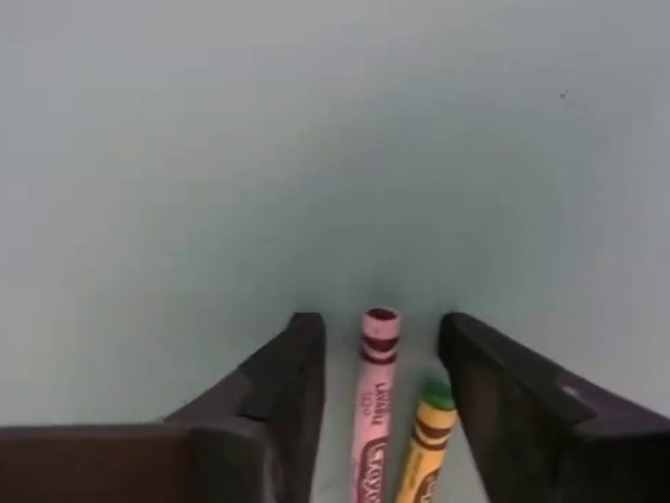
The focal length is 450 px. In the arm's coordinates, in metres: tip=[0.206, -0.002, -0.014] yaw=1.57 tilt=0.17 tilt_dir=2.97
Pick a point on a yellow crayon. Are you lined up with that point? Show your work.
Yellow crayon: pixel (433, 421)
Spot straight below the gripper: (388, 335)
Error right in the picture ≈ 0.010 m
Error up in the picture ≈ -0.018 m
Picture right, in the arm's axes = (cos(yaw), sin(yaw)) = (cos(1.57), sin(1.57)) = (0.001, 1.000)
Picture up, in the arm's axes = (-sin(yaw), cos(yaw)) = (-1.000, 0.001)
Move = error right * picture right + error up * picture up = 0.010 * (0.001, 1.000) + (-0.018) * (-1.000, 0.001) = (0.018, 0.010) m
New position = tip + move = (0.206, -0.002) + (0.018, 0.010) = (0.224, 0.008) m
Distance to move = sqrt(0.018^2 + 0.010^2) = 0.021 m
Lined up (within 0.02 m)? 0.021 >= 0.02, so no
